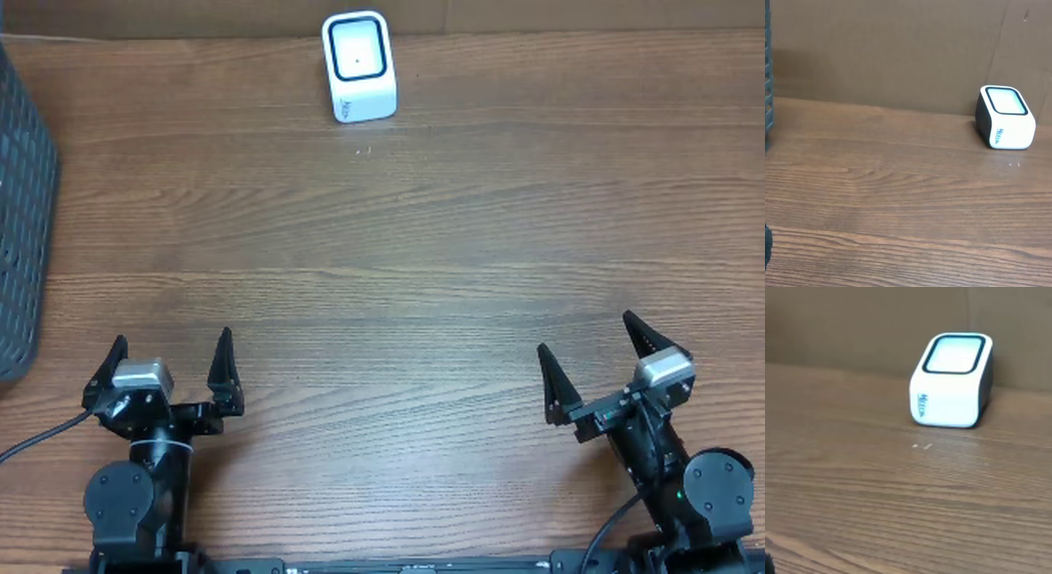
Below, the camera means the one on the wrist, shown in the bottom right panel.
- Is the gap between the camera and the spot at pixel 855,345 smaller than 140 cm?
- Yep.
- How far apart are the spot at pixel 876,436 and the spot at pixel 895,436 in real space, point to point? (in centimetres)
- 2.5 cm.
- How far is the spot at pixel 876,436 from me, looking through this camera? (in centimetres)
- 57.6 cm.
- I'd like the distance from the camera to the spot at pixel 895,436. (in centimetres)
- 56.9 cm.
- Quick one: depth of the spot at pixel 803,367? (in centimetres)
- 86.3 cm.
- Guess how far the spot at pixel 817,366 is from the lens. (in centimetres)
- 87.3 cm.
